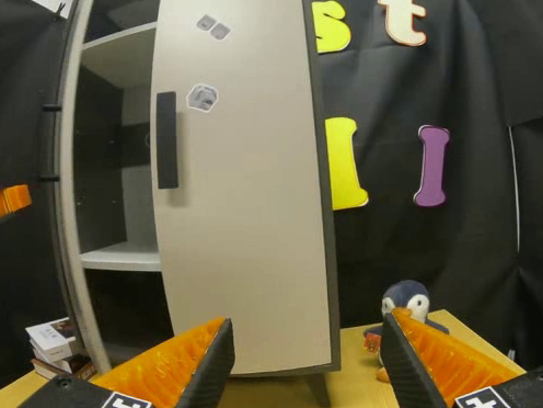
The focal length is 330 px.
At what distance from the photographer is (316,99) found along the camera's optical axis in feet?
1.386

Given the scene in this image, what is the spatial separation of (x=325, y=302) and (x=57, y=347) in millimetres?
535

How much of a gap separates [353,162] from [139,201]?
0.602 m

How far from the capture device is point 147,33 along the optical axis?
1.581ft

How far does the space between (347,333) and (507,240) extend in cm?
66.5

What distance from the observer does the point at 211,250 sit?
1.462ft

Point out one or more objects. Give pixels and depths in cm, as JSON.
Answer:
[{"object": "cabinet", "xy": [208, 147], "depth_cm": 44.0}]

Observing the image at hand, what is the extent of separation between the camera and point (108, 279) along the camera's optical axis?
0.688 meters

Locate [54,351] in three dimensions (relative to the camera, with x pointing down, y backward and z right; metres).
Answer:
(0.325, -0.467, -0.439)

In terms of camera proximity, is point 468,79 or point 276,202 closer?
point 276,202

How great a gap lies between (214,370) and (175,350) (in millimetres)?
18

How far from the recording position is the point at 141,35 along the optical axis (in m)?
0.488

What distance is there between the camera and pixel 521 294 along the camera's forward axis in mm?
855

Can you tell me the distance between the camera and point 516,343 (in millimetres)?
840

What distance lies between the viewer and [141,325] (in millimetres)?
693

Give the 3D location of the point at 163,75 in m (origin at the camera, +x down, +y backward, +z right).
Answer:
(-0.216, -0.439, -0.164)

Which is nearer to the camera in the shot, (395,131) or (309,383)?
(309,383)

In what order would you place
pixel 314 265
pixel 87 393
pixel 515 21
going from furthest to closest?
pixel 515 21, pixel 314 265, pixel 87 393
